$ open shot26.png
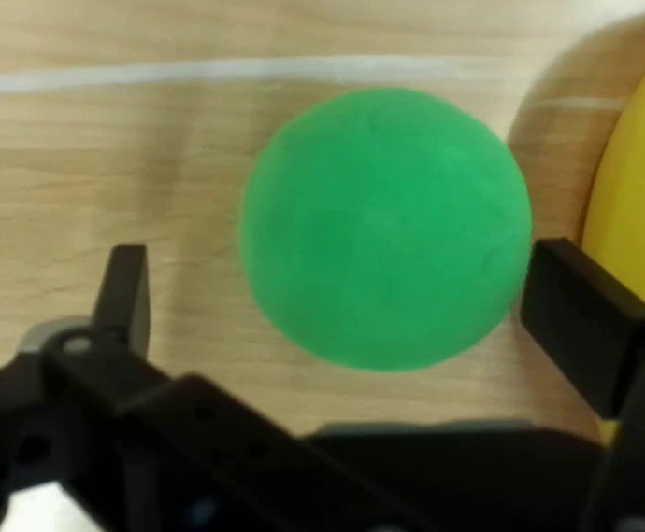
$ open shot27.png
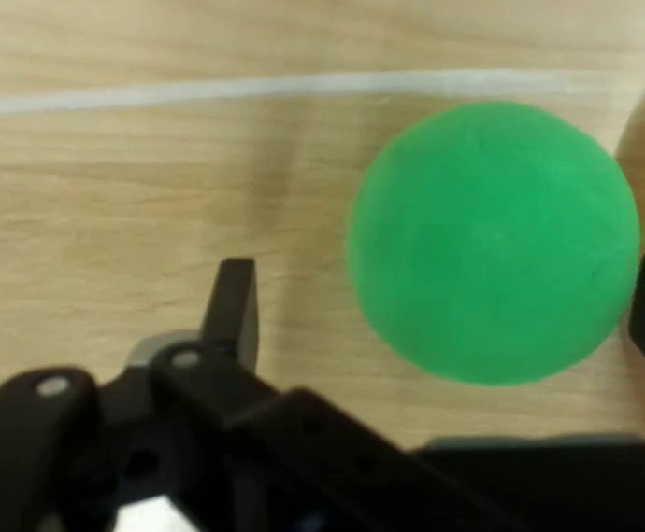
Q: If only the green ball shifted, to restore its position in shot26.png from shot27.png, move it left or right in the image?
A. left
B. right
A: A.
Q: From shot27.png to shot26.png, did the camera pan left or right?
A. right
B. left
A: A.
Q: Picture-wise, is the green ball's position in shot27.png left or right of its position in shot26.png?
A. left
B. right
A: B.
